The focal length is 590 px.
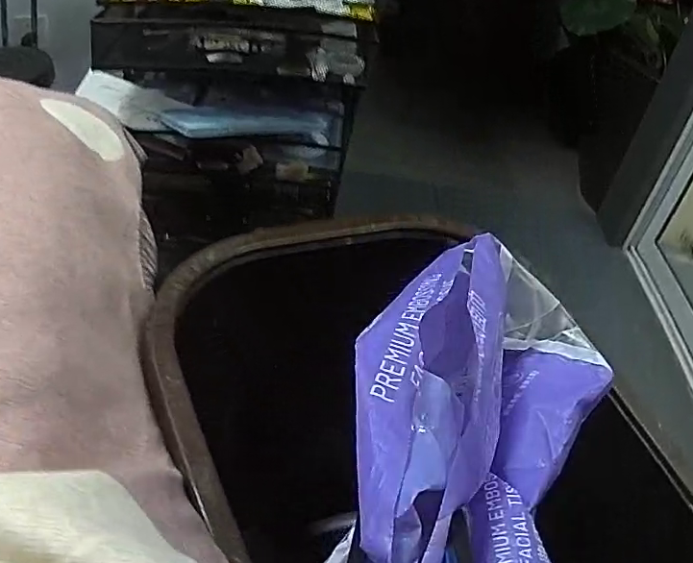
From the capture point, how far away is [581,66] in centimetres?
202.4

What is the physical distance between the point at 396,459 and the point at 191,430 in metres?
0.124

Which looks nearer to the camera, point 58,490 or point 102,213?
point 58,490

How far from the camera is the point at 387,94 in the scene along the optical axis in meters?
2.187

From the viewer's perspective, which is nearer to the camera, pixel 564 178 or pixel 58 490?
pixel 58 490

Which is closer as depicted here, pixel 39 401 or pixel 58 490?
pixel 58 490

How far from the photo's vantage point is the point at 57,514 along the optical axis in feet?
0.383

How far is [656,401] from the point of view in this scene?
1.150m

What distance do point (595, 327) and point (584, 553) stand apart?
1.122 metres

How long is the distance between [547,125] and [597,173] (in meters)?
0.524

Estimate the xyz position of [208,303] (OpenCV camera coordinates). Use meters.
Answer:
(-0.066, 0.009, 0.275)

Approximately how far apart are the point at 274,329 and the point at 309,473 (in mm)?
155

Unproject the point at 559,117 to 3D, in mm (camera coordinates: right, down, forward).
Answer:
(869, -716, 2310)

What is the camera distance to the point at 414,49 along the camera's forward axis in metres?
2.732

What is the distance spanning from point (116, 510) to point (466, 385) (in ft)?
0.296

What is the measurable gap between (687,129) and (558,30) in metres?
0.712

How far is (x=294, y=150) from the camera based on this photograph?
2.404ft

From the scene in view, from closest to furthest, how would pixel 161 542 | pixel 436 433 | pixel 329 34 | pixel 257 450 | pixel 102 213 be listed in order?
pixel 436 433 → pixel 161 542 → pixel 102 213 → pixel 257 450 → pixel 329 34

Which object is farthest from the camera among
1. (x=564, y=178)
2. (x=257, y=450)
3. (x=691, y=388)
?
(x=564, y=178)

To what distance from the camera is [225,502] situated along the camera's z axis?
18.9 cm

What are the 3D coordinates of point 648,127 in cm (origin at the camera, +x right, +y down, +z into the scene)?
(80.6, -45.5, 143.7)

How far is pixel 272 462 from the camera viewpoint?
1.309 ft

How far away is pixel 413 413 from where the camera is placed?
0.110 meters
